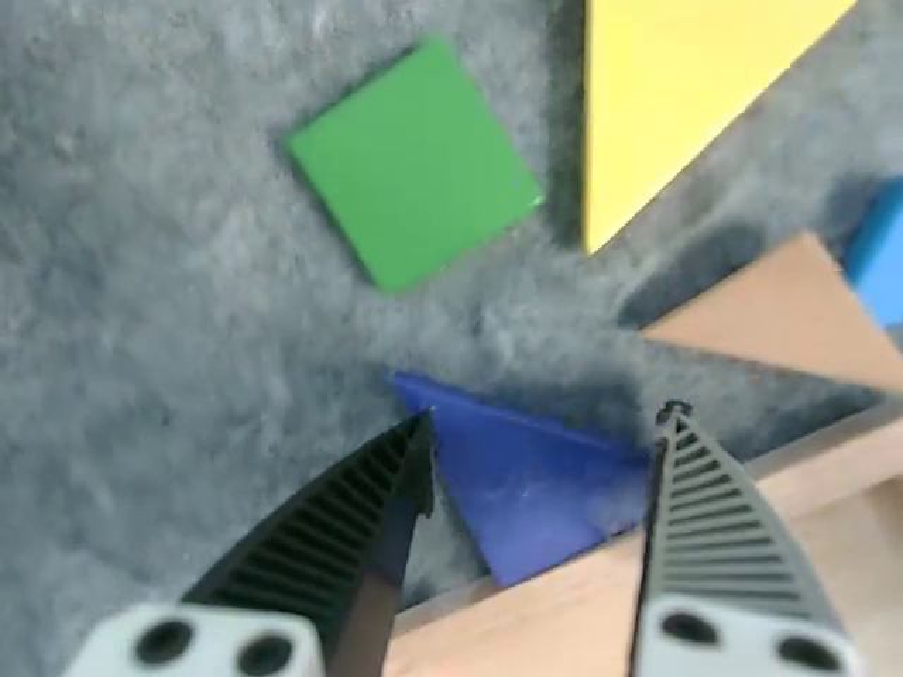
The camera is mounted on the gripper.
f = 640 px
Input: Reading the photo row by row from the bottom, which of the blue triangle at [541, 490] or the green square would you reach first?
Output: the blue triangle
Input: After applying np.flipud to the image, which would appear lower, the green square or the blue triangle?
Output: the green square
